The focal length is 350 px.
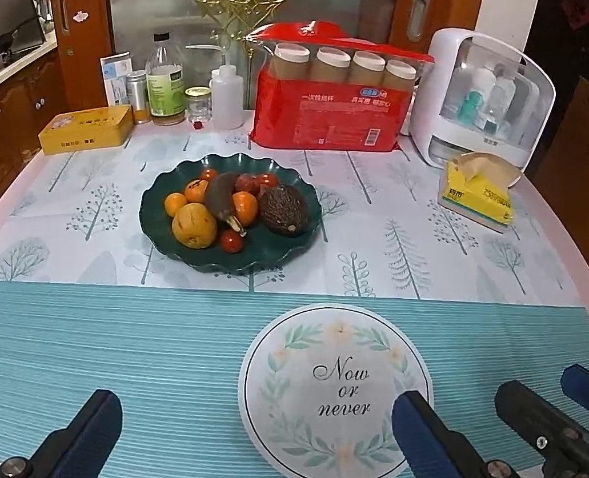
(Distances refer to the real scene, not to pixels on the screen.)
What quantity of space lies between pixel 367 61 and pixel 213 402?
1.769 ft

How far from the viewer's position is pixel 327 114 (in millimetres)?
573

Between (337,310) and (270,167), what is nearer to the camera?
(337,310)

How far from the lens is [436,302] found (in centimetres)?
41.3

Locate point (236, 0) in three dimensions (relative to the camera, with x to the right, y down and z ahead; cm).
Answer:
(-9.8, -49.7, 59.7)

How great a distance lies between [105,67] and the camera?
1.978 ft

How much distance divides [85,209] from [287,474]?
1.458 feet

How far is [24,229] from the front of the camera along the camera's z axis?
41.1 centimetres

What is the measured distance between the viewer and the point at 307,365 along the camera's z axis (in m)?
0.33

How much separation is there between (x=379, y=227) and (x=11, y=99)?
5.705 feet

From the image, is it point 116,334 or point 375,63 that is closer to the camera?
point 116,334

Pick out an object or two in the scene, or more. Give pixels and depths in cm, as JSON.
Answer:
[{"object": "yellow tin", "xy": [87, 129], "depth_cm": 55.4}, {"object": "dark avocado", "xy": [284, 209], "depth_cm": 41.5}, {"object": "red cup pack", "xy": [329, 100], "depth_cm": 55.2}, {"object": "yellow pear", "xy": [193, 225], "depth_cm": 38.5}, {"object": "white storage case", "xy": [484, 94], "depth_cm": 61.4}, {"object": "blackened banana", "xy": [219, 197], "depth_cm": 39.6}]

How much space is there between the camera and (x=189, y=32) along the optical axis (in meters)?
0.64

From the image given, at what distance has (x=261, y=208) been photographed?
426 mm

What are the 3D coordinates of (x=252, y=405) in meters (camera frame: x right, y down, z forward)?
(-0.036, 0.150, 0.292)

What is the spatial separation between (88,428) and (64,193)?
0.53 meters

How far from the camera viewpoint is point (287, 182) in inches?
20.39
